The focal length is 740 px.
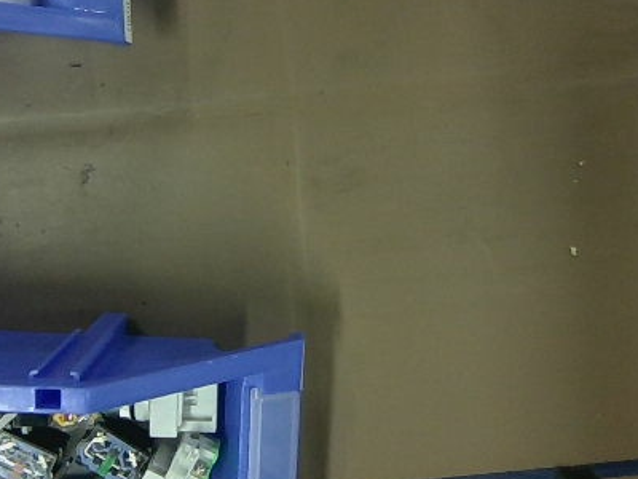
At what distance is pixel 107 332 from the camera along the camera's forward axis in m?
0.392

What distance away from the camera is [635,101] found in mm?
437

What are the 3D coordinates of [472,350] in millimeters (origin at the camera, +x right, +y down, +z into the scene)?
(91, 66, 449)

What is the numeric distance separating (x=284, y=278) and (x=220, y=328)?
4.8 cm

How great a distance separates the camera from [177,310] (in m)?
0.432

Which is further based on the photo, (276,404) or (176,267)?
(176,267)

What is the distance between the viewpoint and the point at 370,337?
1.454ft

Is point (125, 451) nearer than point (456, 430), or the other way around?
point (125, 451)

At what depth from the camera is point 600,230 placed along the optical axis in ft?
1.461

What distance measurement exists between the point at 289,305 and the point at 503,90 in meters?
0.176

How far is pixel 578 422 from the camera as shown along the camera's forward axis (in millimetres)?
459

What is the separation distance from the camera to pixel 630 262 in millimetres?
449

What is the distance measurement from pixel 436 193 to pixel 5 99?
254mm

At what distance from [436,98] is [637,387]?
0.697 ft

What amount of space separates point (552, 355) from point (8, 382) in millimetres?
308

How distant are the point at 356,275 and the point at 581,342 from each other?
141 mm

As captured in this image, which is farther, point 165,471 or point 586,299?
point 586,299

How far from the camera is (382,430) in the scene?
1.479ft

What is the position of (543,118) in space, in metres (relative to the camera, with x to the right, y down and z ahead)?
(0.129, -0.070, 0.434)

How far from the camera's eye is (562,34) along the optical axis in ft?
1.407

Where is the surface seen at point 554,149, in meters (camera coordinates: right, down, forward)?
(0.136, -0.052, 0.437)
